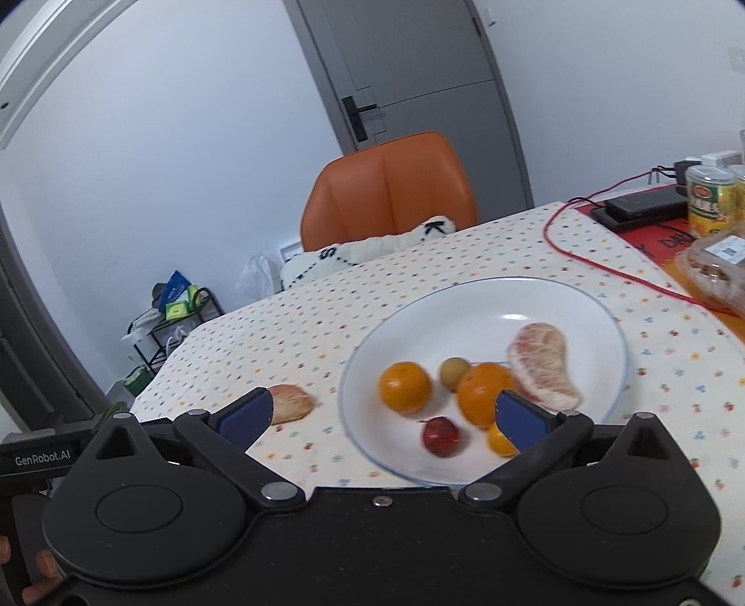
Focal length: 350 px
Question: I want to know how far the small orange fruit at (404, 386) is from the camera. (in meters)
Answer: 0.238 m

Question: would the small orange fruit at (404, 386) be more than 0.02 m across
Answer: Yes

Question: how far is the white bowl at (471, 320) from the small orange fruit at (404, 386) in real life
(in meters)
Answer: 0.102 m

